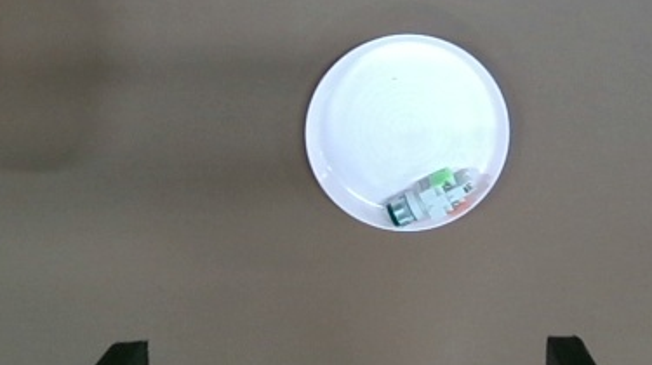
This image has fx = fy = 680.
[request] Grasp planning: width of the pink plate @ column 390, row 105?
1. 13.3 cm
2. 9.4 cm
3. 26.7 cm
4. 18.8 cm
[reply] 4
